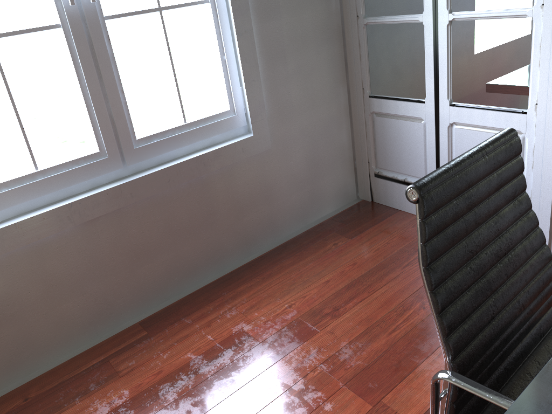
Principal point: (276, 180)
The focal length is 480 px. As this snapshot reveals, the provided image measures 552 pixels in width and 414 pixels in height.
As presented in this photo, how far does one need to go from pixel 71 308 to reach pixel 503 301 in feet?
6.09

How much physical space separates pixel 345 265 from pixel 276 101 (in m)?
0.99

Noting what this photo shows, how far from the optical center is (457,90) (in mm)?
2456

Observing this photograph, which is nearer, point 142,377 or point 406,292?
point 142,377

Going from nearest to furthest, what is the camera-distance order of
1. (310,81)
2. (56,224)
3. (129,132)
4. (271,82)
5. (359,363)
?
(359,363), (56,224), (129,132), (271,82), (310,81)

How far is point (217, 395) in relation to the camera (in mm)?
1858

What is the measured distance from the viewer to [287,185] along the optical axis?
288 cm

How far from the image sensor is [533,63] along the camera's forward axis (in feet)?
6.91

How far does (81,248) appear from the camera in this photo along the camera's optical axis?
2169 mm

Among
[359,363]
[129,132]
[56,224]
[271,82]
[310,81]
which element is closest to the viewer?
[359,363]

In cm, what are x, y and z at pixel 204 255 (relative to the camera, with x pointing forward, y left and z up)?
(261, 39, -41)

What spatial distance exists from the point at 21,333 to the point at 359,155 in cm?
214

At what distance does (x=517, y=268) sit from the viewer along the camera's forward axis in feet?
3.82

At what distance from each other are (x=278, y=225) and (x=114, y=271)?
1.02 meters

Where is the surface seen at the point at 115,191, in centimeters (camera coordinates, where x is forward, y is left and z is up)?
(221, 74, -5)

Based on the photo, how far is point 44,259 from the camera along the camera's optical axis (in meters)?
2.08

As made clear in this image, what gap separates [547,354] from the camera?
1.25 meters

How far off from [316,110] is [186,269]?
3.95ft

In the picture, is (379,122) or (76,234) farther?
(379,122)

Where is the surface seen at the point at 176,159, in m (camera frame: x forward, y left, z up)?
(2.45, 0.51, 0.11)

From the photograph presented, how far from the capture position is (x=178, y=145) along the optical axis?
244 centimetres

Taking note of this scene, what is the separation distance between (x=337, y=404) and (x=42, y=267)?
4.46 ft

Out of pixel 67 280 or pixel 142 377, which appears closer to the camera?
pixel 142 377
